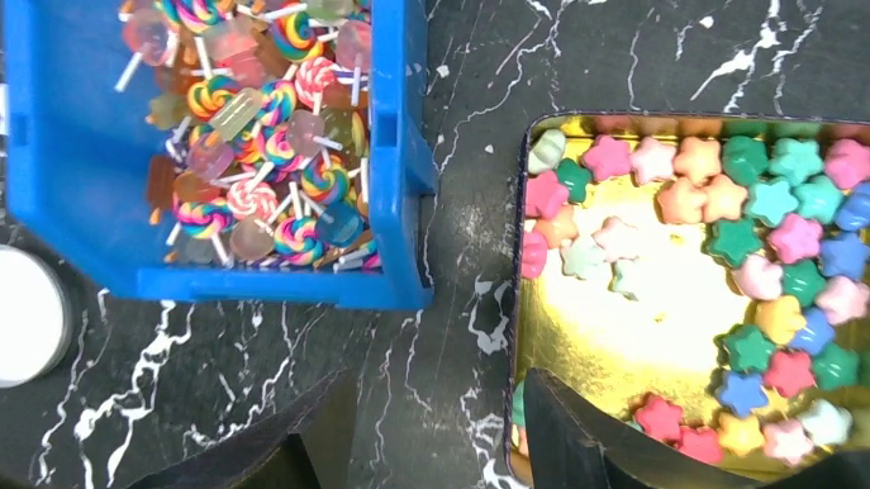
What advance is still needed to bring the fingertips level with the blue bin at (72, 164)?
4.3 in

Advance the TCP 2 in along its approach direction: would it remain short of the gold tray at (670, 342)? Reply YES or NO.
YES

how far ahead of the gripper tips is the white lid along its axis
5.2 in

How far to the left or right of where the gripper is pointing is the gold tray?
Right 4.7 in

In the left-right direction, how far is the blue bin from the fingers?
Left 5.9 in

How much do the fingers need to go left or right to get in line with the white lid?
Left 10.6 in

